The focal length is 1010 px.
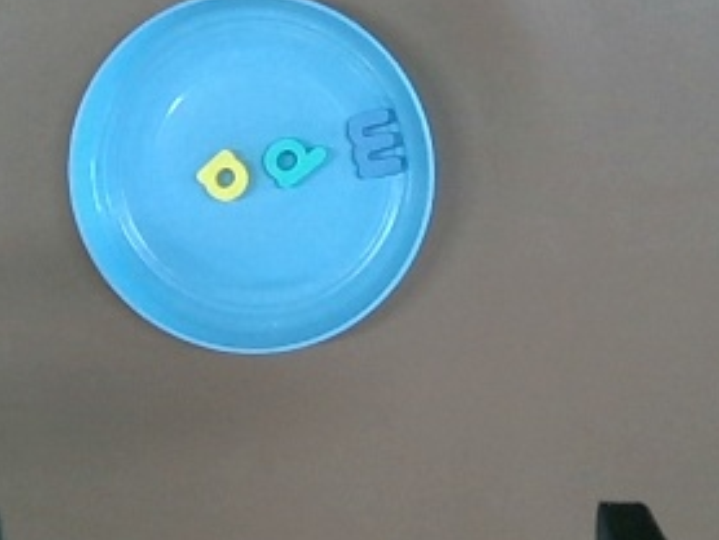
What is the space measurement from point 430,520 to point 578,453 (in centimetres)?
9.4

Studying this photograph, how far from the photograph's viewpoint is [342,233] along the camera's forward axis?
561 mm

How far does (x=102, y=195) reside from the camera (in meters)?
0.552

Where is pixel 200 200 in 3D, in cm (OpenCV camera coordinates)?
(-8.9, -4.0, 56.2)

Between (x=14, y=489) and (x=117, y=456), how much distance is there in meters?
0.066

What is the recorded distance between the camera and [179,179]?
559 mm

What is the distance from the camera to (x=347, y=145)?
55.2 cm

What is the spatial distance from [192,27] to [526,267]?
22.8 centimetres

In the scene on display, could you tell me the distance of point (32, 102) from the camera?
0.559 meters

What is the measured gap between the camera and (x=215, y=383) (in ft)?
1.937

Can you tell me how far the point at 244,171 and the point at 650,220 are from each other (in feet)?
0.749

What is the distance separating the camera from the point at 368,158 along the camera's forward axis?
551mm

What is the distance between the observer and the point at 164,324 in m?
0.562

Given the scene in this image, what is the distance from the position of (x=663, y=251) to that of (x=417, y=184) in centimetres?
14.5

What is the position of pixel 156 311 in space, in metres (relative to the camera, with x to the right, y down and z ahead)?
(-0.112, 0.022, 0.563)

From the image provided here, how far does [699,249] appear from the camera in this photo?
56.3 cm

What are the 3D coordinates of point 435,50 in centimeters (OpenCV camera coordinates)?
(4.2, -12.2, 54.5)

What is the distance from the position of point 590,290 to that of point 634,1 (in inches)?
6.43
